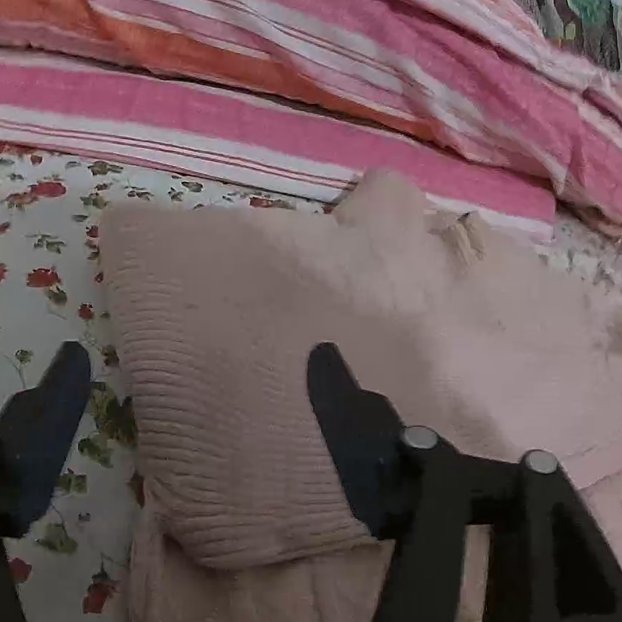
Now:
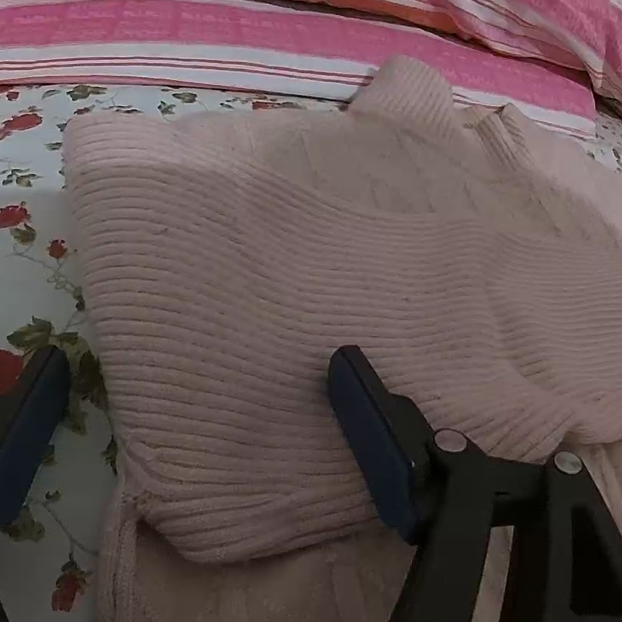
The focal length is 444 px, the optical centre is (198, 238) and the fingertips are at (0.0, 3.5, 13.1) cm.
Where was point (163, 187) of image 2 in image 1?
[185, 275]
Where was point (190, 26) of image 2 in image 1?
[200, 117]
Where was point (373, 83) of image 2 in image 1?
[355, 190]
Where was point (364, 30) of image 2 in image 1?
[351, 135]
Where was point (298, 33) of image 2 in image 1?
[294, 135]
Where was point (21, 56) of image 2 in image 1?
[42, 121]
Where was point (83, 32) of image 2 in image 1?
[101, 107]
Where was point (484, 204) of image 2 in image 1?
[440, 304]
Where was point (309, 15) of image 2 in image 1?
[305, 116]
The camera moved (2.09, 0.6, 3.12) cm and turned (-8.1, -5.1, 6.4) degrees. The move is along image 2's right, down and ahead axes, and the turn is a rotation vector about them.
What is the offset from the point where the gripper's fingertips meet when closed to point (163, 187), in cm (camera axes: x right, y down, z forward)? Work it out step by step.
In image 1: (185, 275)
Lens distortion: small
With the camera's turn undone = (185, 275) rotated by (8.1, 5.1, -6.4) degrees = (225, 211)
Shift in x = 225 - 163 = 62 px
Pixels from centre = 225 - 198 = 27 px
Depth = (focal length * move right - pixels from centre * move ahead) / shift = (444 * 2.09 - 27 * 3.12) / 62 = (927.96 - 84.24) / 62 = 843.72 / 62 = 13.6 cm
Right of the camera = (x - centre x) * depth / focal length = (163 - 198) * 13.6 / 444 = -1.1 cm
Down from the camera = (y - centre y) * depth / focal length = (187 - 238) * 13.6 / 444 = -1.6 cm
Offset = (right, down, depth) - fingertips = (-1.1, -1.6, 13.6) - (0.0, 3.5, 13.1) = (-1.1, -5.1, 0.5) cm
Between the fingers? no
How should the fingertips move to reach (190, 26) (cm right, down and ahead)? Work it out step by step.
In image 1: (200, 117)
Lens distortion: significant, but it mostly cancels in the depth
With the camera's turn undone = (200, 117) rotated by (8.1, 5.1, -6.4) degrees = (223, 44)
Shift in x = 223 - 190 = 33 px
Pixels from centre = 223 - 198 = 25 px
Depth = (focal length * move right - pixels from centre * move ahead) / shift = (444 * 2.09 - 25 * 3.12) / 33 = (927.96 - 78) / 33 = 849.96 / 33 = 25.8 cm
Right of the camera ~ -0.5 cm
Down from the camera ~ -13.4 cm
Offset = (right, down, depth) - fingertips = (-0.5, -13.4, 25.8) - (0.0, 3.5, 13.1) = (-0.5, -16.9, 12.7) cm
Between the fingers? no
